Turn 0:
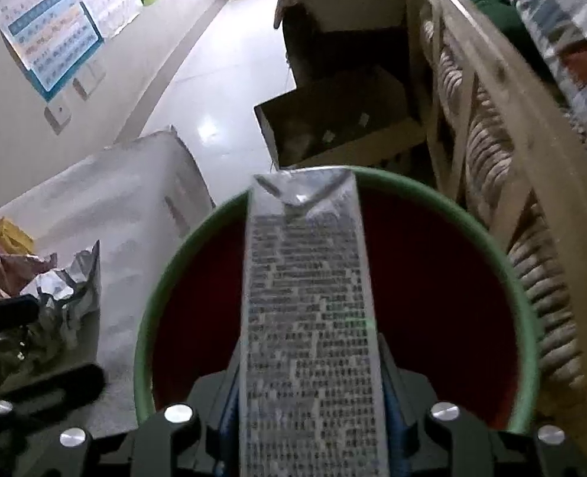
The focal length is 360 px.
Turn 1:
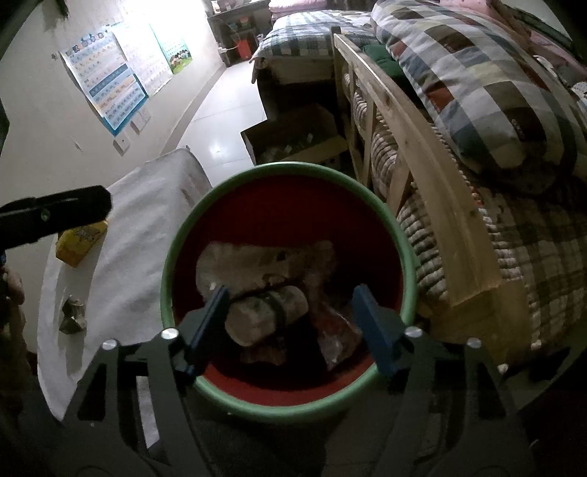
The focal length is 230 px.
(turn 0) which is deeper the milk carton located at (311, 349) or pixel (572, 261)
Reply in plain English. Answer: Of the two, the milk carton located at (311, 349) and pixel (572, 261), the farther is pixel (572, 261).
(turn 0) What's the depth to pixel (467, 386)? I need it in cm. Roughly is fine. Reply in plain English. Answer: The depth at pixel (467, 386) is 21 cm.
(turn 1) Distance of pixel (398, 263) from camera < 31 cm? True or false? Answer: True.
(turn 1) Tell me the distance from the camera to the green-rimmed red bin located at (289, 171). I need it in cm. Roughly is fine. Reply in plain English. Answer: The z-distance from the camera to the green-rimmed red bin located at (289, 171) is 23 cm.
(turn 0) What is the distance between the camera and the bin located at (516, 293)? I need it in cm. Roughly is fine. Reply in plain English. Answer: The bin located at (516, 293) lies at roughly 17 cm from the camera.
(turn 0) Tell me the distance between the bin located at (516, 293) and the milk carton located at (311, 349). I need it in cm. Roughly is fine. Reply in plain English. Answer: The milk carton located at (311, 349) lies at a distance from the bin located at (516, 293) of about 15 cm.
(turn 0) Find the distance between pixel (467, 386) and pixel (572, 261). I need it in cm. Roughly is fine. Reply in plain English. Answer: The actual distance between pixel (467, 386) and pixel (572, 261) is close to 11 cm.
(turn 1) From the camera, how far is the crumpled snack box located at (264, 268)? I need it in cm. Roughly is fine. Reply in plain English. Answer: The depth at the crumpled snack box located at (264, 268) is 28 cm.
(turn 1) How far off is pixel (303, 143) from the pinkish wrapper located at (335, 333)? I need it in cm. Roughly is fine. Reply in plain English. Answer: Straight-line distance, the pinkish wrapper located at (335, 333) to pixel (303, 143): 67 cm.
